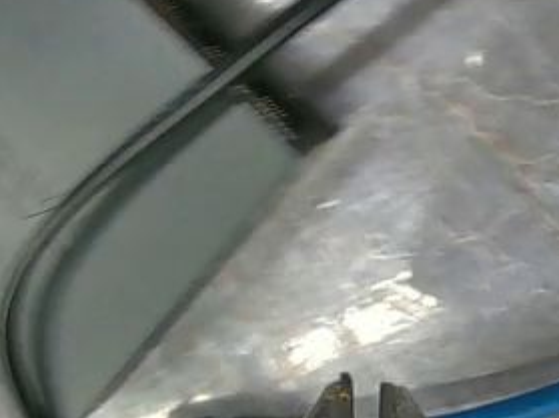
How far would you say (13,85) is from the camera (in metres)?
0.168

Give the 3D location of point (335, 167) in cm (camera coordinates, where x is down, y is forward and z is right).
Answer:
(-0.9, 17.4, 1.3)

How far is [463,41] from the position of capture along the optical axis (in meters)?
0.156

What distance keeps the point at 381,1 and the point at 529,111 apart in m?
0.037

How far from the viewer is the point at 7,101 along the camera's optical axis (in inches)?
6.70

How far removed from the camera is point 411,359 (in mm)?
180

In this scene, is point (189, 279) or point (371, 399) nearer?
point (189, 279)

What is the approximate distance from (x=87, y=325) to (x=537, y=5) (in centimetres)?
11.7

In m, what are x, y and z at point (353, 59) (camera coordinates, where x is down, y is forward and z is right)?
(-0.031, 0.166, 0.016)

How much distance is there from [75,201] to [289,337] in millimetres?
59

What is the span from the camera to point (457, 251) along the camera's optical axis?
0.553ft

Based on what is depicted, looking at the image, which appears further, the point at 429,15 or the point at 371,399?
the point at 371,399

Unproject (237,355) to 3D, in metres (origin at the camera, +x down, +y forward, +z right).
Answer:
(0.037, 0.198, -0.010)

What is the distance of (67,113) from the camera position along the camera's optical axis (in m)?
0.165

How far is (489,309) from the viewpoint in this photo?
16.9cm

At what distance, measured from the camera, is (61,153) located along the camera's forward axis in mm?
169

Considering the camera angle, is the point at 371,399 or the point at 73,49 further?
the point at 371,399

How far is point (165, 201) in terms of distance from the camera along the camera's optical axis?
162 mm

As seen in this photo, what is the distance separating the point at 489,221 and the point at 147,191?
0.233ft

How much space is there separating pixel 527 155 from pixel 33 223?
4.20 inches

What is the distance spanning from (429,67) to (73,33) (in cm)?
7.0
